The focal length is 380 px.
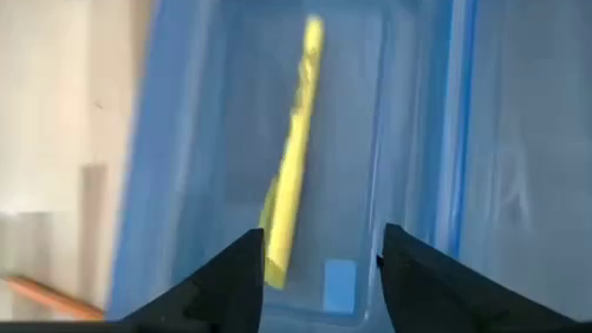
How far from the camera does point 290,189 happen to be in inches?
7.28

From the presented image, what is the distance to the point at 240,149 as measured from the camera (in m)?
0.204

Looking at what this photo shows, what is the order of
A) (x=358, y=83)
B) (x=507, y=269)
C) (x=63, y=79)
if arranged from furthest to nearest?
1. (x=63, y=79)
2. (x=358, y=83)
3. (x=507, y=269)

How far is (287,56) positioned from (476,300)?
0.168m

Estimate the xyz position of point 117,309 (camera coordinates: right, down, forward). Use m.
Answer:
(-0.097, 0.078, 0.202)

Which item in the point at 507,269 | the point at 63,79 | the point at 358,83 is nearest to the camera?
the point at 507,269

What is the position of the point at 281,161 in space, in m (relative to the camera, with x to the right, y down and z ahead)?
(-0.007, -0.003, 0.199)

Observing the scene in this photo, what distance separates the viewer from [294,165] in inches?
7.42

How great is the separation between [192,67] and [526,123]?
0.171 meters

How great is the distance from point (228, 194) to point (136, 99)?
79mm

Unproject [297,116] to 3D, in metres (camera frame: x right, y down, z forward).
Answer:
(0.000, -0.025, 0.195)

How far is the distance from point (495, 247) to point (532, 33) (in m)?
0.103

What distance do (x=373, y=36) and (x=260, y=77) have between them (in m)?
0.063

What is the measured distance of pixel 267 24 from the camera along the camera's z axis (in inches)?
8.35

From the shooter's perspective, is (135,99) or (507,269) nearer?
(507,269)

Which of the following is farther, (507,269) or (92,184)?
(92,184)

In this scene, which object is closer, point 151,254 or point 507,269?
point 507,269

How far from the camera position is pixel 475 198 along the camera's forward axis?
179 mm

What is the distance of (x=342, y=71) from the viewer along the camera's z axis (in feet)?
0.659

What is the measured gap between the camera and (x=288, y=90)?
0.672ft

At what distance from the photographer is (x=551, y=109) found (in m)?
0.181

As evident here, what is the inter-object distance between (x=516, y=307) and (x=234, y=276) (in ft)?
0.161

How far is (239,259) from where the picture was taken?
8.0 centimetres
